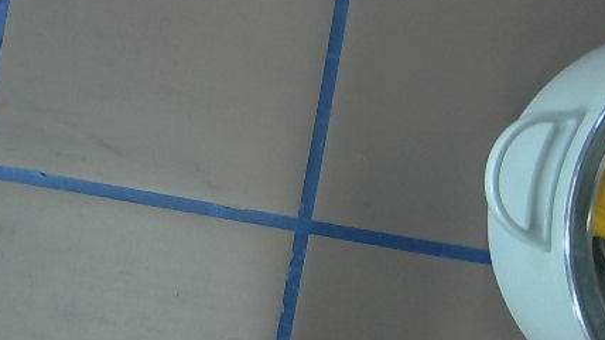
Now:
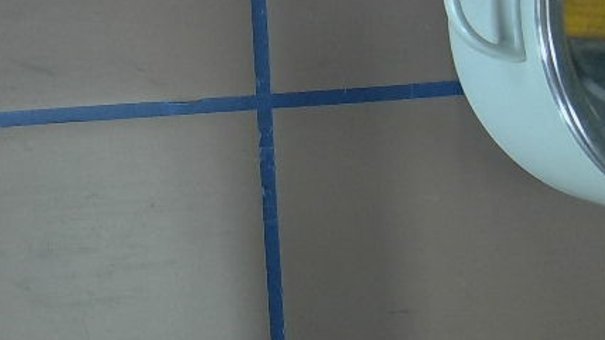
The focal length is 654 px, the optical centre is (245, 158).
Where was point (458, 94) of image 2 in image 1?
[487, 263]
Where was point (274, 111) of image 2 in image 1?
[311, 236]
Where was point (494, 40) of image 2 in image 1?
[524, 226]
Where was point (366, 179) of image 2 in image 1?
[383, 322]
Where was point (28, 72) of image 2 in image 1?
[101, 148]
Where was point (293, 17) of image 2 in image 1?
[347, 156]
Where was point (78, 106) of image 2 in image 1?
[135, 189]
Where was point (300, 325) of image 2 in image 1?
out of view
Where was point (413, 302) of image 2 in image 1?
out of view
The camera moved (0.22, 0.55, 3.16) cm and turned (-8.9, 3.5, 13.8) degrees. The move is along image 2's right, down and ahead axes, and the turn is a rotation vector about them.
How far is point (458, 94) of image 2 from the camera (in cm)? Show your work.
In image 1: (487, 263)
Lens distortion: small
With the camera's turn undone = (487, 263) rotated by (8.9, -3.5, -13.8) degrees = (447, 106)
Shift in y = 106 − 94 = 12 px
Pixels from centre = 106 − 158 = -52 px
Depth = (focal length × move down − pixels from centre × move ahead) / shift = (654 × 0.55 − (-52) × 3.16) / 12 = (359.7 − (-164.32)) / 12 = 524.02 / 12 = 43.7 cm
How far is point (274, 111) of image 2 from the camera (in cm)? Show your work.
In image 1: (311, 236)
Lens distortion: small
With the camera's turn undone = (311, 236) rotated by (8.9, -3.5, -13.8) degrees = (275, 122)
Shift in y = 122 − 111 = 11 px
Pixels from centre = 122 − 158 = -36 px
Depth = (focal length × move down − pixels from centre × move ahead) / shift = (654 × 0.55 − (-36) × 3.16) / 11 = (359.7 − (-113.76)) / 11 = 473.46 / 11 = 43.0 cm
